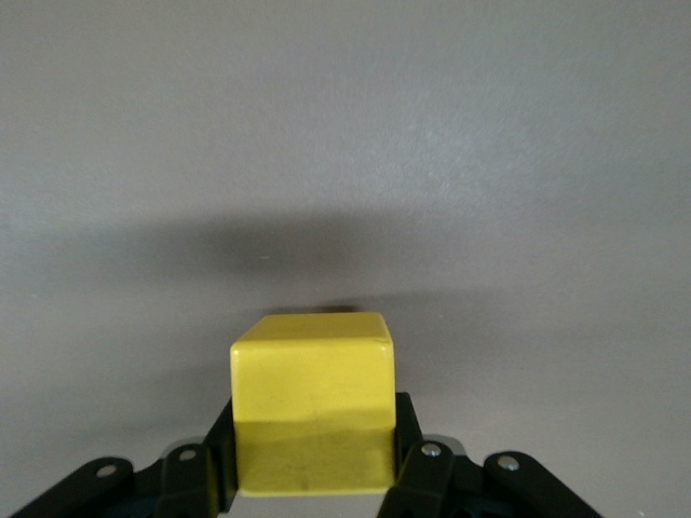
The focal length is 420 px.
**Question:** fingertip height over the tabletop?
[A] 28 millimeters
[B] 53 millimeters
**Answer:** A

